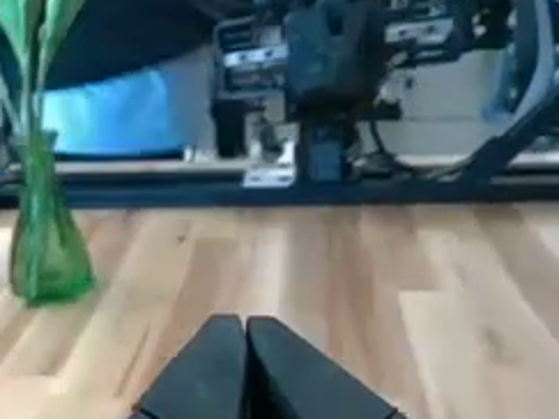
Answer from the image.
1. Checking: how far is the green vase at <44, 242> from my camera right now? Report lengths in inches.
Somewhere near 21.5 inches.
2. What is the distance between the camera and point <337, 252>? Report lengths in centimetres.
Close to 65.0 centimetres.
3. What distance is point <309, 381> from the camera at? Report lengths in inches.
Close to 3.3 inches.
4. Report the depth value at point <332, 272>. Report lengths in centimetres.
That's 60.7 centimetres.
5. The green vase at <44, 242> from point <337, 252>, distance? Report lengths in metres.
About 0.248 metres, straight-line.
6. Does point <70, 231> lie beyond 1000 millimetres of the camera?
No.
